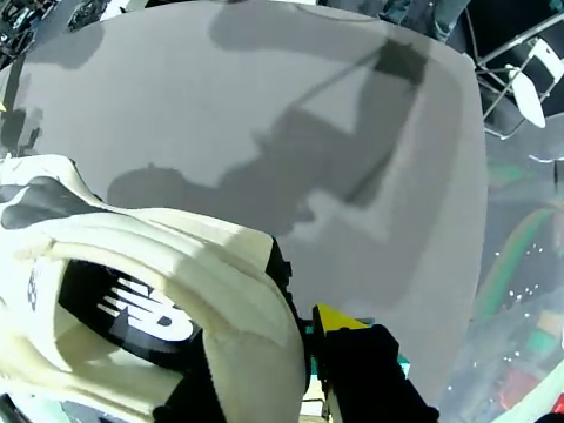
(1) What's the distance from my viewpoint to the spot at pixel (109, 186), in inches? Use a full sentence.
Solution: The depth of the spot at pixel (109, 186) is 14.2 inches.
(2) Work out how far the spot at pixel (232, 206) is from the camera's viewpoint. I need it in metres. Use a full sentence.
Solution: The spot at pixel (232, 206) is at a depth of 0.378 metres.
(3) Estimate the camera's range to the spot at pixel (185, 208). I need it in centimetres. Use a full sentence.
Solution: The range from the camera to the spot at pixel (185, 208) is 37.2 centimetres.
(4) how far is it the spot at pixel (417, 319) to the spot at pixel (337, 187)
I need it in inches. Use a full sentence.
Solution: Going straight from the spot at pixel (417, 319) to the spot at pixel (337, 187) covers 12.1 inches.
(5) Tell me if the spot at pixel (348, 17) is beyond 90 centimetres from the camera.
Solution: no
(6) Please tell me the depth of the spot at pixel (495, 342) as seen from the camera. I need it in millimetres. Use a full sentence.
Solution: Relative to the camera, the spot at pixel (495, 342) sits at a depth of 1233 millimetres.
